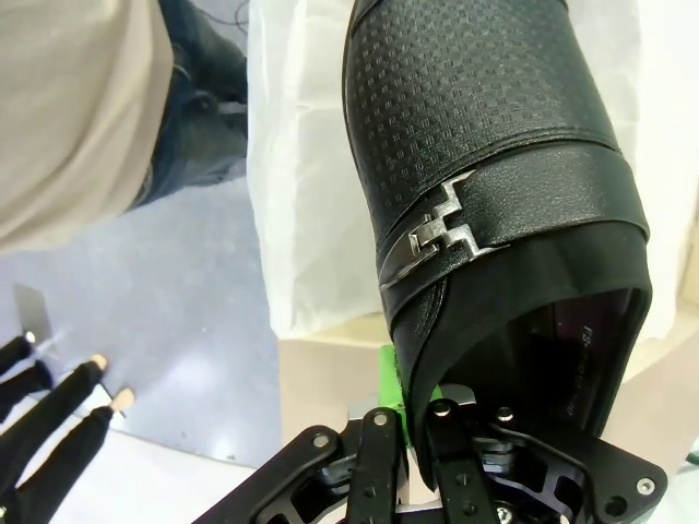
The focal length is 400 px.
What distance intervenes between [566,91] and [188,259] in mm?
1461

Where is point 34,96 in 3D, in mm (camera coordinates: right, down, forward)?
(-238, -129, 206)

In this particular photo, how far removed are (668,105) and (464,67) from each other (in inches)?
8.83

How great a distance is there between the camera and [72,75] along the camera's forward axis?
238 millimetres

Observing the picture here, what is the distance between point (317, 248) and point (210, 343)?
1408mm

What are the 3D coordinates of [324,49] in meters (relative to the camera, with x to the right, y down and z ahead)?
(-0.016, -0.124, 0.201)

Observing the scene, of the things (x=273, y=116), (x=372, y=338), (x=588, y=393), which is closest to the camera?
(x=588, y=393)

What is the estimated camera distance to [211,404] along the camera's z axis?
5.284 ft

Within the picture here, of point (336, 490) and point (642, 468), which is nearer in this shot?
point (642, 468)

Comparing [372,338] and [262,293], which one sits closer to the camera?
[372,338]

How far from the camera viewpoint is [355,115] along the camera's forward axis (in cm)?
13.4

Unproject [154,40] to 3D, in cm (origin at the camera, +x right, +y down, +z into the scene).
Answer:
(-20.8, -23.9, 33.1)

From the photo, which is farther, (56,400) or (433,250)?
(56,400)

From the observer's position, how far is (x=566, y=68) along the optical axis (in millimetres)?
95

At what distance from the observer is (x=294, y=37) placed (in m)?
0.20

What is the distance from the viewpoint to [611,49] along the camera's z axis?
0.635 ft

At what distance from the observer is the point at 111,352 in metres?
1.61

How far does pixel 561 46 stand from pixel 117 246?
5.491 ft

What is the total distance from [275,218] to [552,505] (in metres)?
0.20

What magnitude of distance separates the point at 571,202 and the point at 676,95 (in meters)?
0.25

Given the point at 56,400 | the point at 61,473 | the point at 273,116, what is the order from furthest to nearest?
the point at 56,400, the point at 61,473, the point at 273,116

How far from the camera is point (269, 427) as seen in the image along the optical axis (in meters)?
1.60

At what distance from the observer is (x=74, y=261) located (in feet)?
4.85
